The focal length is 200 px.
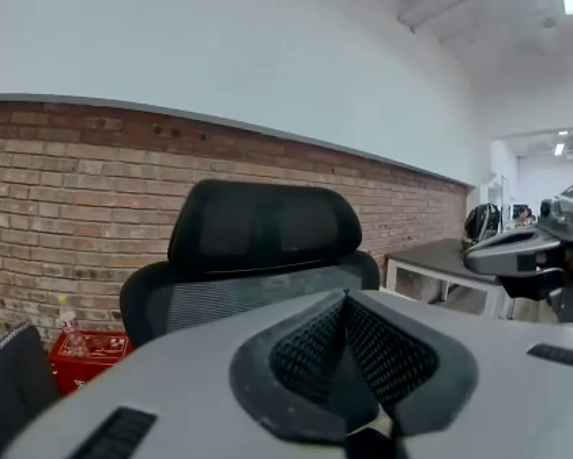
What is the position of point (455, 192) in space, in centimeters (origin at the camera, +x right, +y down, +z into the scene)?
(187.4, -35.8, 178.3)

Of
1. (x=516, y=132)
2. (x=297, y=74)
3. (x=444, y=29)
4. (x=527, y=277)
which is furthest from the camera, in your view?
(x=516, y=132)

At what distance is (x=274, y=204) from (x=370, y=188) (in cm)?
103.2

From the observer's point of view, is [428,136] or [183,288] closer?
[183,288]

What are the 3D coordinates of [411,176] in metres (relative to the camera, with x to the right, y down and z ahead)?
(0.987, -0.407, 1.393)

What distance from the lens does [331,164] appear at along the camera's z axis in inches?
42.53

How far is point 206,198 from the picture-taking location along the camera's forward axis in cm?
32.8

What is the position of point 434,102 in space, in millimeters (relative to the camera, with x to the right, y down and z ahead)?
(1244, -1085, 1249)

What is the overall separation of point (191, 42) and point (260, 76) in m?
0.313

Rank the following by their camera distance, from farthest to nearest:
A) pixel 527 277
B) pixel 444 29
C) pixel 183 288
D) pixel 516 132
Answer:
pixel 516 132, pixel 444 29, pixel 183 288, pixel 527 277

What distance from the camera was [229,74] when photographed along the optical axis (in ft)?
2.248

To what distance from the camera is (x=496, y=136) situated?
4.966 feet

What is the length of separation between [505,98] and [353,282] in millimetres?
3091

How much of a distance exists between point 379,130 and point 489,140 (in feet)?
6.862

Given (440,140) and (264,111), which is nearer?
(264,111)

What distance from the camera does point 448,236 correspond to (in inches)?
71.30

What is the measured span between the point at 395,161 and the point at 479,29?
1959mm

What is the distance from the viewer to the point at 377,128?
101.9 centimetres

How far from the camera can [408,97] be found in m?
1.103

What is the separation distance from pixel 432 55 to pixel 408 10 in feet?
1.816

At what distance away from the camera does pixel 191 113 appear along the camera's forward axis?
68.3 cm

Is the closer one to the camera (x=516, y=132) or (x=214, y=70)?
(x=214, y=70)

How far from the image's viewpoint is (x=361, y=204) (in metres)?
1.210
